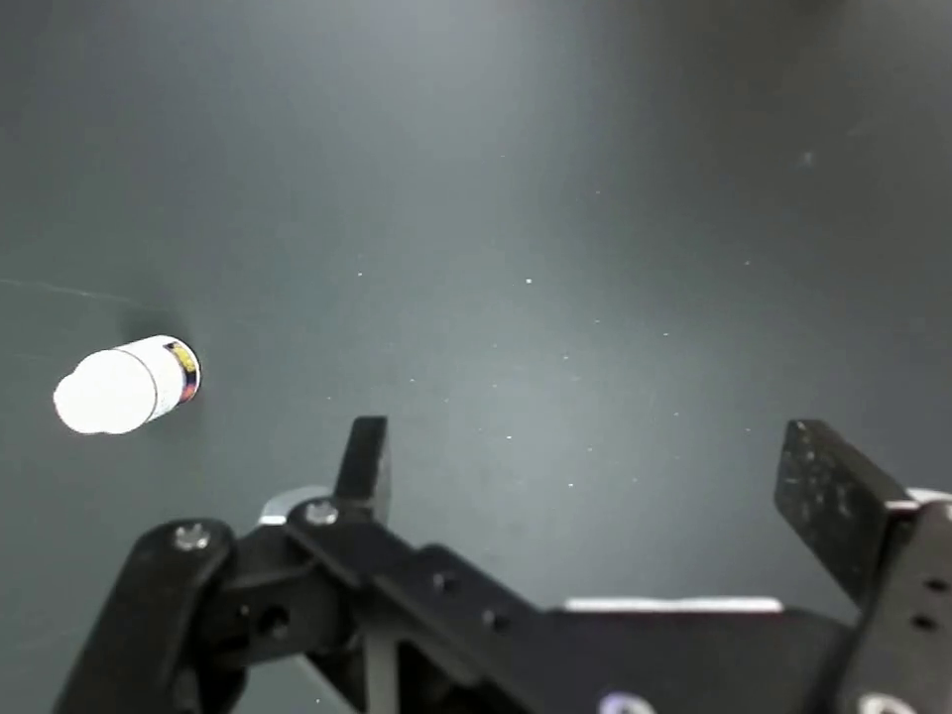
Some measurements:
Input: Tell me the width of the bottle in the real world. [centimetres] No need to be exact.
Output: 6 cm
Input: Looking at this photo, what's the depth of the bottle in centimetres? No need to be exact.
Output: 48 cm
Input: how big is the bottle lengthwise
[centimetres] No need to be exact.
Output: 11 cm
